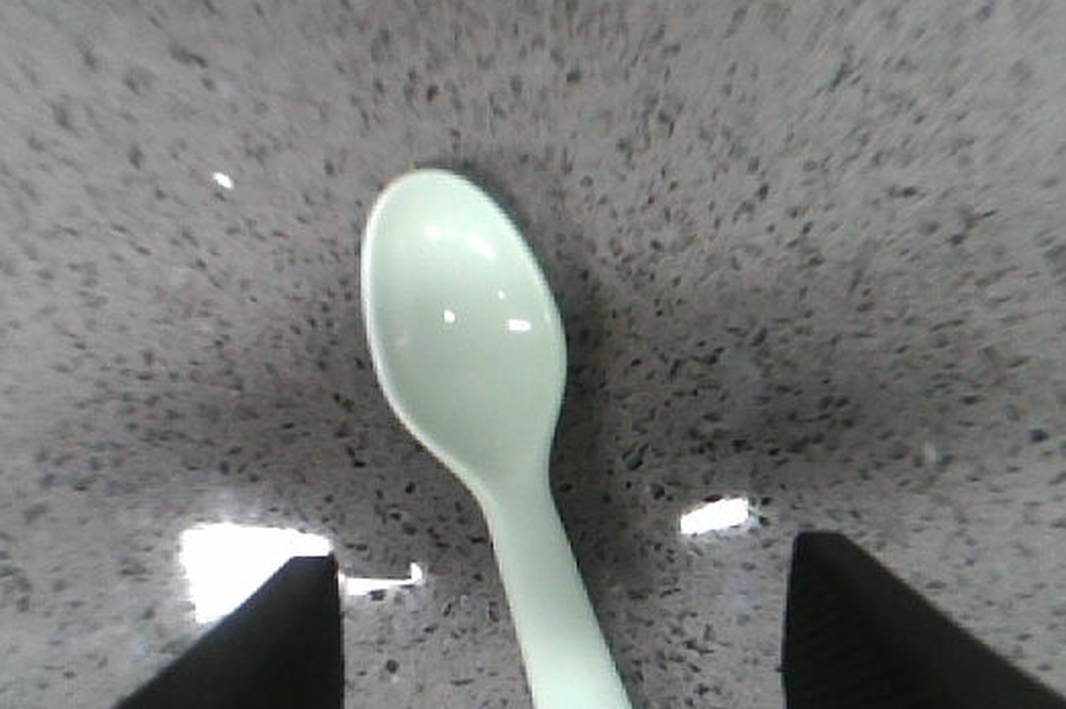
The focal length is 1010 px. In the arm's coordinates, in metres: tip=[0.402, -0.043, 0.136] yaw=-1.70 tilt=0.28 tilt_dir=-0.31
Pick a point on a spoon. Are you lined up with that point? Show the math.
Spoon: at (471, 347)
Spot straight below the gripper: (536, 493)
Error right in the image ≈ -0.011 m
Error up in the image ≈ 0.026 m
Image right, in the arm's axes = (cos(yaw), sin(yaw)) = (cos(-1.70), sin(-1.70)) = (-0.129, -0.992)
Image up, in the arm's axes = (-sin(yaw), cos(yaw)) = (0.992, -0.129)
Move = error right × image right + error up × image up = -0.011 × (-0.129, -0.992) + 0.026 × (0.992, -0.129) = (0.027, 0.008) m
Goal = tip + move = (0.402, -0.043) + (0.027, 0.008) = (0.429, -0.035) m
Length of the move = √(0.027² + 0.008²) = 0.028 m
Lined up (within 0.02 m)? 0.028 ≥ 0.02, so no
